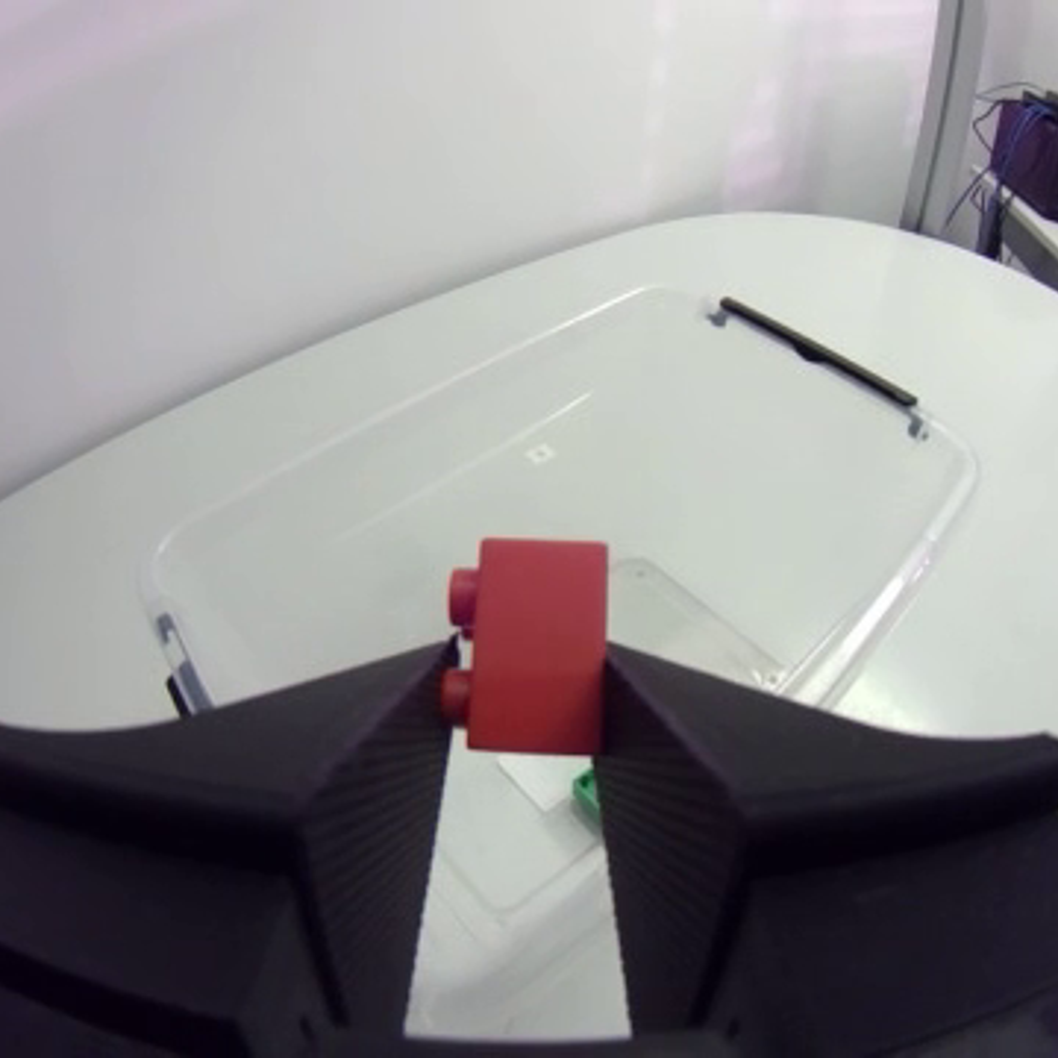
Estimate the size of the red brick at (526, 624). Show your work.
Physical size ≈ 3.4 cm
Endpoints: (520, 754), (530, 540)
Size in pixels = √((530 − 520)² + (754 − 540)²) = 214 px
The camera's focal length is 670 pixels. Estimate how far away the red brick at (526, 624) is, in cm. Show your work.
Distance = focal length × physical size ÷ size in pixels = 670 × 3.4 ÷ 214 = 10.6 cm
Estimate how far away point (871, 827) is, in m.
0.037
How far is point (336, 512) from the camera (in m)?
0.458
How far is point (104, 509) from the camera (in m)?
0.473
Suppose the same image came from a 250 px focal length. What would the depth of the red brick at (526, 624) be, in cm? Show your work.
Distance = focal length × physical size ÷ size in pixels = 250 × 3.4 ÷ 214 = 4.0 cm
